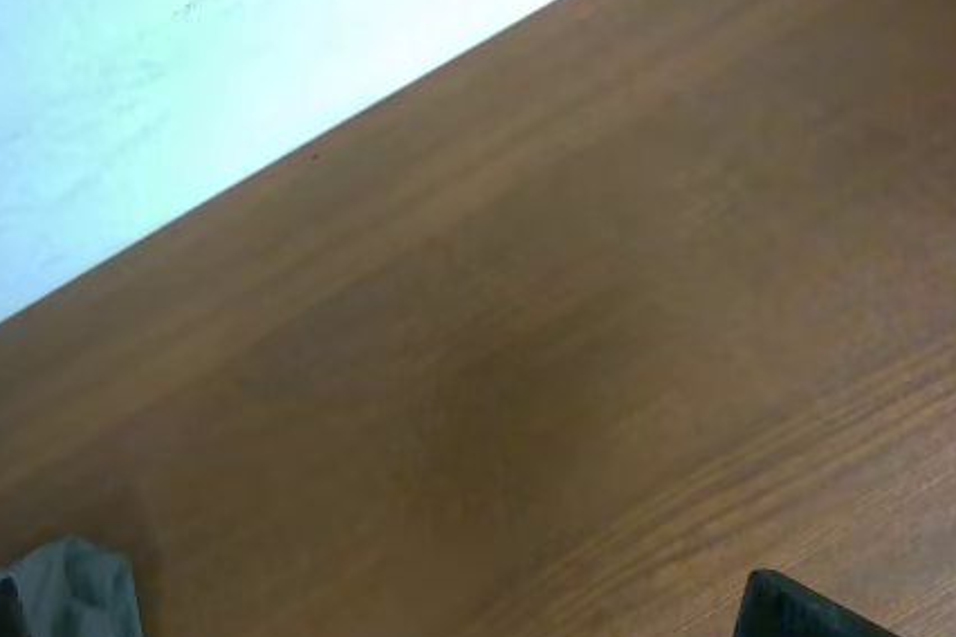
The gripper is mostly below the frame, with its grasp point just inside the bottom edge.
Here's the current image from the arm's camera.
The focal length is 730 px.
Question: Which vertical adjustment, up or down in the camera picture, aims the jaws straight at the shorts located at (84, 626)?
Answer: Down

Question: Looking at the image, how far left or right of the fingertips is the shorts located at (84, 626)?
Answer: Left by 0.167 metres

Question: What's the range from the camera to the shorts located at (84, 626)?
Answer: 0.398 metres

